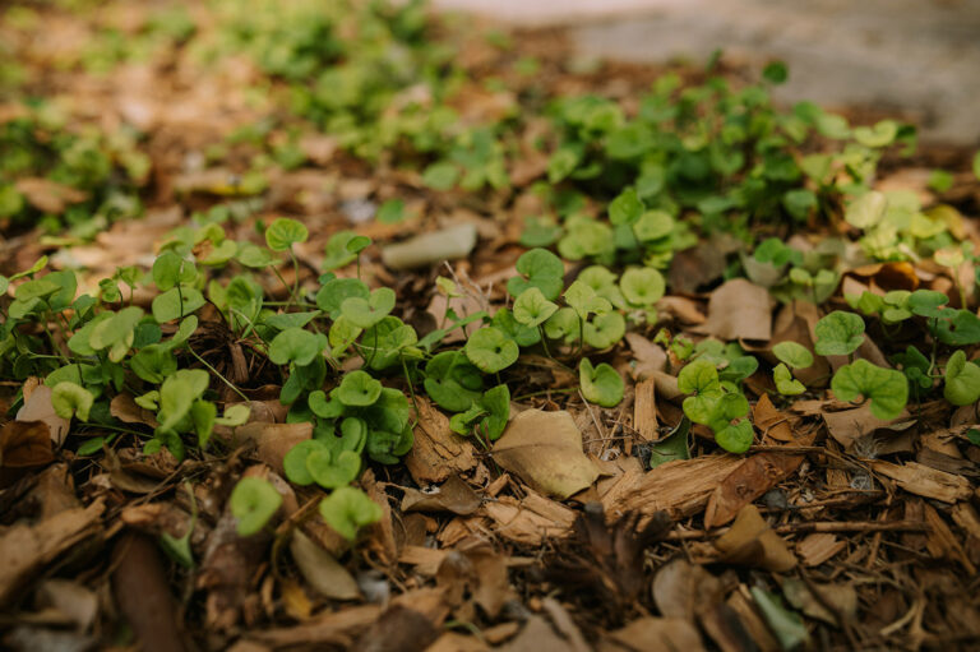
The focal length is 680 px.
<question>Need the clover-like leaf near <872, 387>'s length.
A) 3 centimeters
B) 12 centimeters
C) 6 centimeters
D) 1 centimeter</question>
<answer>A</answer>
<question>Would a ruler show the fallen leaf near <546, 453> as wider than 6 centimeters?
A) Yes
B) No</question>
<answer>B</answer>
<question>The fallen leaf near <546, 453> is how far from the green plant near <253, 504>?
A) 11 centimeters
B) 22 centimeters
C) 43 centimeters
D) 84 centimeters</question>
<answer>A</answer>
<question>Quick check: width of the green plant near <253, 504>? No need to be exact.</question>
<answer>2 centimeters</answer>
